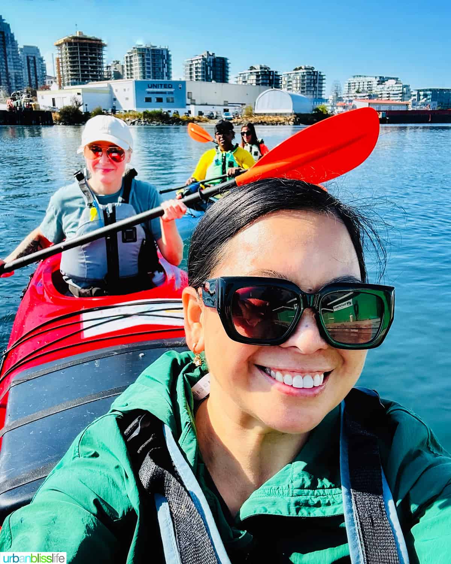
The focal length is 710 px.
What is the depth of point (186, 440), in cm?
146.1
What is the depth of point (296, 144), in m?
1.606
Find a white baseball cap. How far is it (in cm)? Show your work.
Position in the image: (106, 132)
Edge pixels: (83, 131), (130, 134)
Span in pixels = sqrt((130 - 83)**2 + (134 - 131)**2) = 47 px
Real span ~ 19.1 cm
Distance from the camera = focal length * real span / span in pixels = 710 * 19.1 / 47 = 288.5 cm
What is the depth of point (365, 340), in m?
1.414
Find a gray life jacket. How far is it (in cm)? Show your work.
Position in the image: (110, 247)
Edge pixels: (109, 291), (129, 169)
Span in pixels = sqrt((129 - 109)**2 + (291 - 169)**2) = 124 px
Real span ~ 51.4 cm
Distance from the camera = focal length * real span / span in pixels = 710 * 51.4 / 124 = 294.3 cm
